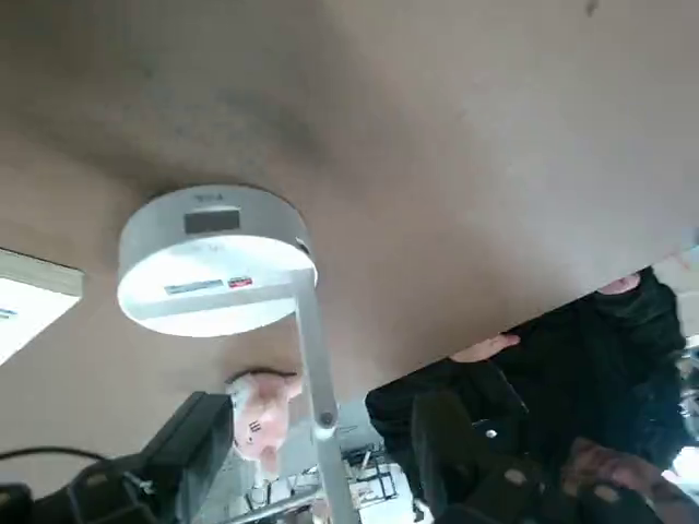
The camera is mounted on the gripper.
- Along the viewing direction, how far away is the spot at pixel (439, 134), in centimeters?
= 24.5
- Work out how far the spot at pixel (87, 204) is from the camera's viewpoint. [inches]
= 8.8
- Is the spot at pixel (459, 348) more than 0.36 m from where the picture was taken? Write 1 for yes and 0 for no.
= 1
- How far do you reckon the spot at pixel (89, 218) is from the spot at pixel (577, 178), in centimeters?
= 33.2
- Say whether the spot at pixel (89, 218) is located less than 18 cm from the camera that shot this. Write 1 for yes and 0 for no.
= 0
